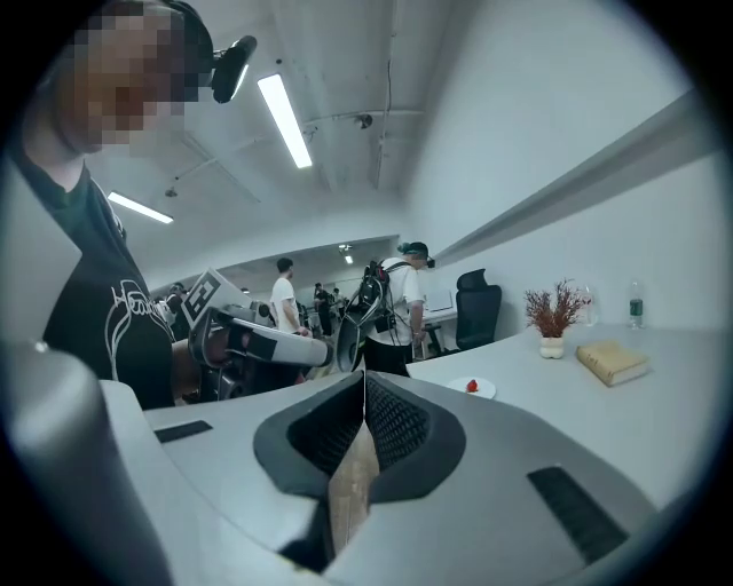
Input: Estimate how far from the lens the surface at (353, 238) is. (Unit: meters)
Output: 3.02
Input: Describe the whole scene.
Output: A wide fisheye view shows a bright white room where several people are standing, some of them wearing or holding equipment. A white table on the right holds a book, a small vase of reddish dried stems, a bottle and a plate with a small red item. A gripper with dark textured pads fills the lower middle of the view.
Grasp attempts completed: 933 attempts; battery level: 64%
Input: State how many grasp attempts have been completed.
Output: 933 attempts
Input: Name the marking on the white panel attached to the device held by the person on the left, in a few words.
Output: A black square marker pattern
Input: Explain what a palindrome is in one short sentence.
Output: A palindrome is a word or phrase that reads the same forwards and backwards.
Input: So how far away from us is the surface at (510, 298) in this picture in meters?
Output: 1.13
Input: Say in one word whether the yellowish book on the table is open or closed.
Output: Closed
